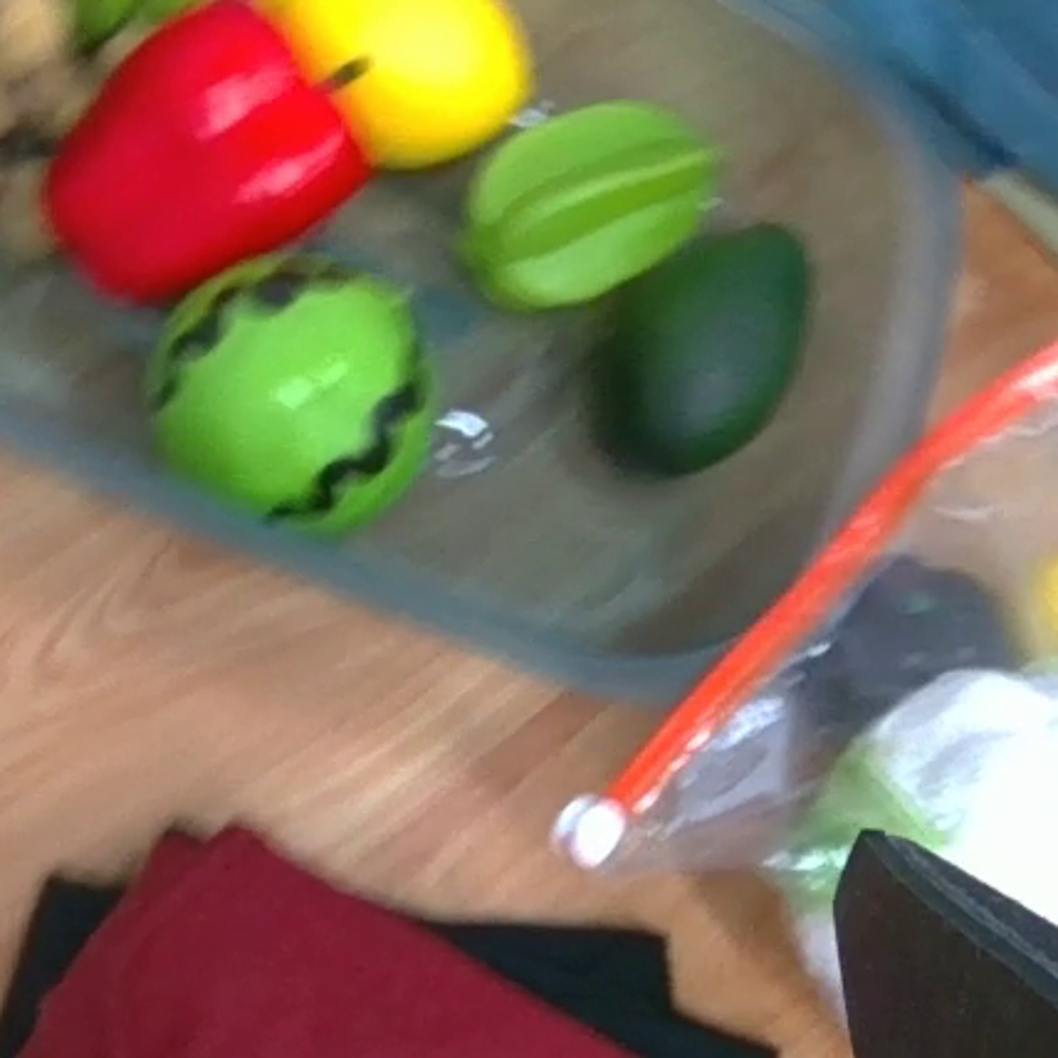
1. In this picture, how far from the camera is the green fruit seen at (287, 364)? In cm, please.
approx. 43.5 centimetres
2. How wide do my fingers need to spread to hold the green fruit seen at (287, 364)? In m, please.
approx. 0.080 metres
